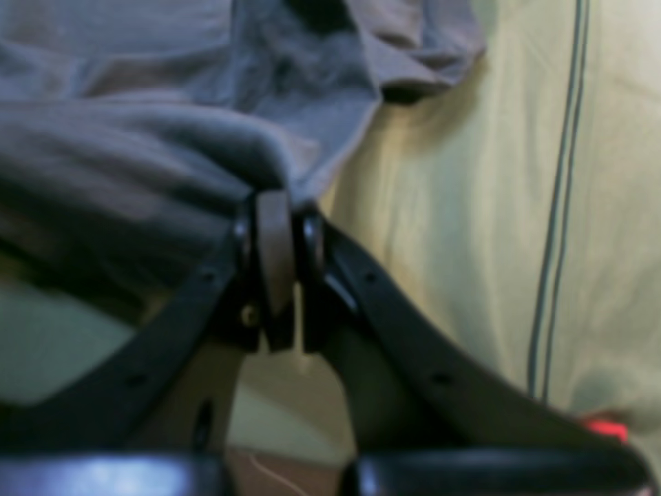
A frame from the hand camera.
1. What distance separates the table at <642, 207> from the camera?
approximately 23.7 cm
2. If you measured from the camera, would the point at <339, 445> or the point at <595, 95> be closer?
the point at <339, 445>
3. Seen from the camera, which is farther off, the point at <580, 105> or the point at <496, 275>?
the point at <580, 105>
4. Tell me which of the point at <624, 417> and the point at <259, 220> sits nearer to the lens.
the point at <259, 220>
5. Check: the point at <441, 91> nearer than 10 cm to camera?
no
6. Please estimate how far the point at <624, 417> lies from the table at <642, 207>.
approximately 11.9 cm
